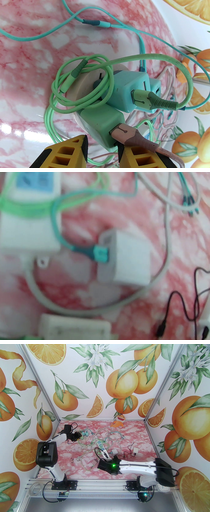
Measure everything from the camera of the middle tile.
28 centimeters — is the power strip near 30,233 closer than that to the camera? Yes
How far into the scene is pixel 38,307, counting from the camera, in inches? 7 inches
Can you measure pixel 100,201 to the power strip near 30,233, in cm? 11 centimeters
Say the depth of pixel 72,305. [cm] 19 centimeters
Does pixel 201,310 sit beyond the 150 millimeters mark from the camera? Yes
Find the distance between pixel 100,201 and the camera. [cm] 23 centimeters
